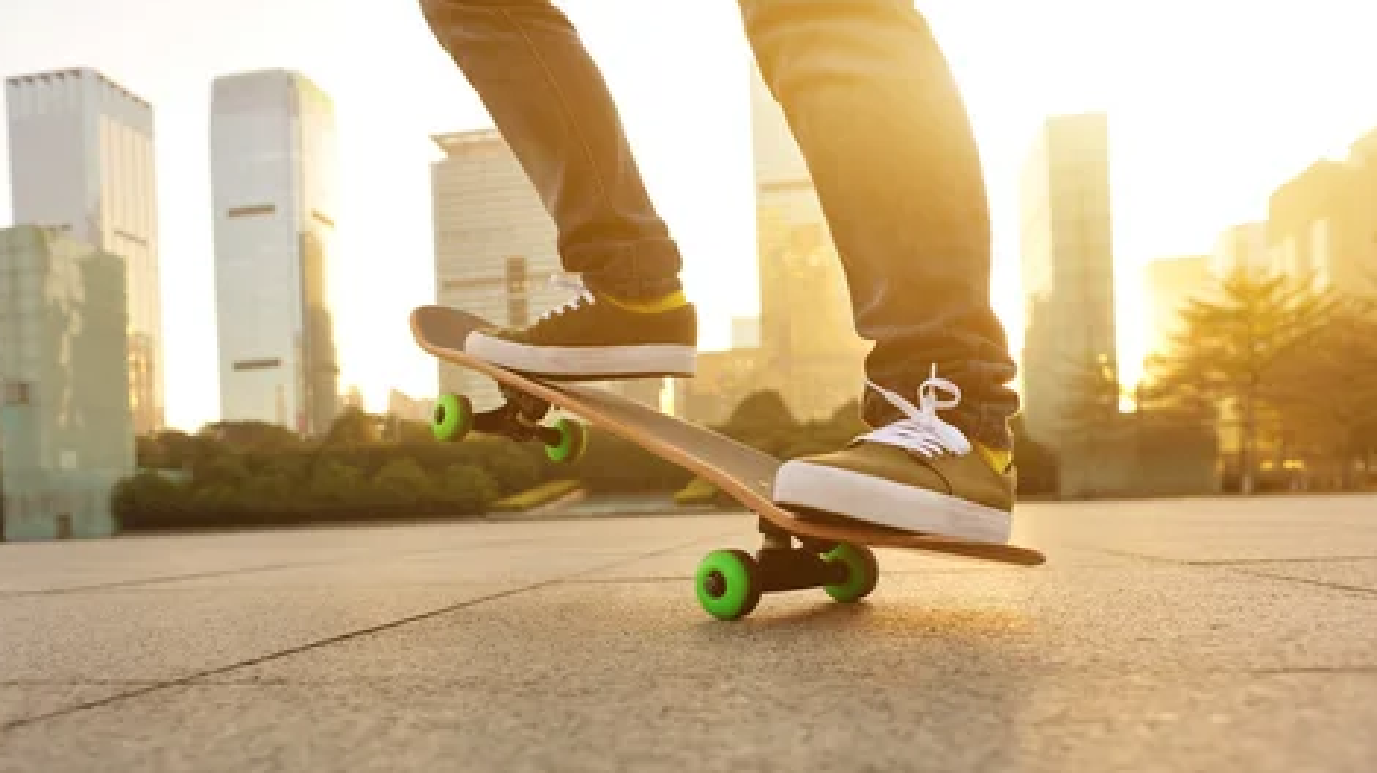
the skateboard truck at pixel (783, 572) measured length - 0.6 feet
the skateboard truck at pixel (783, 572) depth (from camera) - 4.8 feet
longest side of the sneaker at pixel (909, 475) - 0.8 feet
